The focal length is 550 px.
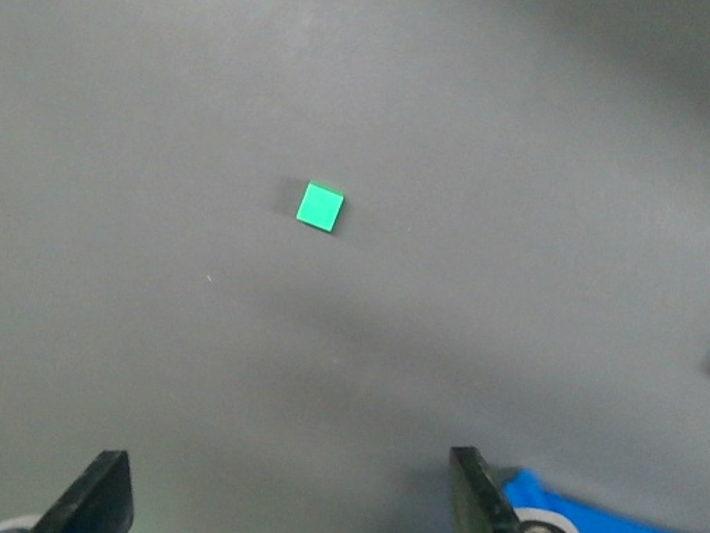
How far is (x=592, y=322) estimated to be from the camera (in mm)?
578

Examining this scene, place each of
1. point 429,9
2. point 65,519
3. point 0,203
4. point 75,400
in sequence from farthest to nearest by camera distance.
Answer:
point 75,400, point 0,203, point 429,9, point 65,519

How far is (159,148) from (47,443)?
0.368 m

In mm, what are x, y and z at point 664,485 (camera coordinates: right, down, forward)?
(350, 249, 626)

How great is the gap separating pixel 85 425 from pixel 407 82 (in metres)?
0.507

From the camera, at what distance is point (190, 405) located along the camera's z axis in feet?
1.947

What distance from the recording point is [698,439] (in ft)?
2.011

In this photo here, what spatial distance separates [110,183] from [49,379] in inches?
9.21

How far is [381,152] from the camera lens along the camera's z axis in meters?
0.533

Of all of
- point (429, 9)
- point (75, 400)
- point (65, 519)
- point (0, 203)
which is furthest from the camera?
point (75, 400)

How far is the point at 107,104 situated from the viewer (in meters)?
0.514

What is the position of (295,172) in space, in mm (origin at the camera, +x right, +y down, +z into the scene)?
(-58, -92, 535)

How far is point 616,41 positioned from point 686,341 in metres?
0.313

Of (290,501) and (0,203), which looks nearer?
(0,203)

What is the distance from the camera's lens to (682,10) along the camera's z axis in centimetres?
50.8

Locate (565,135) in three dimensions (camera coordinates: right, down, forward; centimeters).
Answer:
(20.0, -12.4, 53.1)

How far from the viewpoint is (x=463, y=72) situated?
20.32 inches

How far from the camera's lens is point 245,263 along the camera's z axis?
557mm

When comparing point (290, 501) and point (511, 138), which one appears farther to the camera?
point (290, 501)

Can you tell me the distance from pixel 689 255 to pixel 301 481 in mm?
478

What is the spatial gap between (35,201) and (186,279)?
0.170 metres

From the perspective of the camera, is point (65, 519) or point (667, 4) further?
point (667, 4)

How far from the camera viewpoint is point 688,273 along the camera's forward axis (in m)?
0.567
